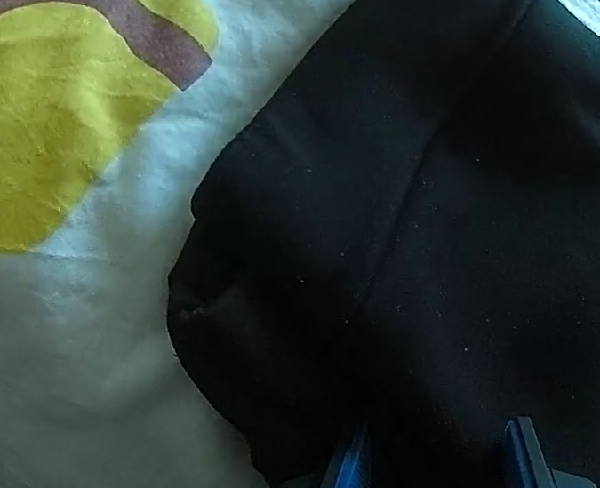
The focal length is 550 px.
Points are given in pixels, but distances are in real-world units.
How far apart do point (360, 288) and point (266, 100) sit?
5.2cm

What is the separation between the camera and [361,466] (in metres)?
0.10

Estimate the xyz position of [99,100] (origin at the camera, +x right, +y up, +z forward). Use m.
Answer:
(-0.045, 0.031, 0.113)

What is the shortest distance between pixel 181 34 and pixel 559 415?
13.1 cm

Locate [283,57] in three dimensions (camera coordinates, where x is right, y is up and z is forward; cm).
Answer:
(-0.6, 4.7, 13.3)

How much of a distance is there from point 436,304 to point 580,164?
0.208ft

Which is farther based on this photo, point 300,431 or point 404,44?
point 404,44

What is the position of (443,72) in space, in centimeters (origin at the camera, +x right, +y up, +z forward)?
(3.5, 4.4, 13.2)

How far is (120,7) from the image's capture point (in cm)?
12.2

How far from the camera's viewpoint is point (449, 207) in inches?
4.94

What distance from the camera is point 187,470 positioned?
0.342 ft

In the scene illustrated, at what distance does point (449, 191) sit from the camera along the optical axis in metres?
0.13

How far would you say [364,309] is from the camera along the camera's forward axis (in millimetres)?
106

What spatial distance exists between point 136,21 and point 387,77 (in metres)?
0.06

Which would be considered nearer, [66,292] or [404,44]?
[66,292]

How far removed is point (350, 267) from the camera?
10.7cm

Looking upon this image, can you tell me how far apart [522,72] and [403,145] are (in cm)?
4.5

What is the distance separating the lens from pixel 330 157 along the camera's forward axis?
11.6 cm

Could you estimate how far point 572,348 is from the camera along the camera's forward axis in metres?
0.12

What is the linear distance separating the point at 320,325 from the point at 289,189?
2.7 cm

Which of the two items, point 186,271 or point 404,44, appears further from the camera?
point 404,44
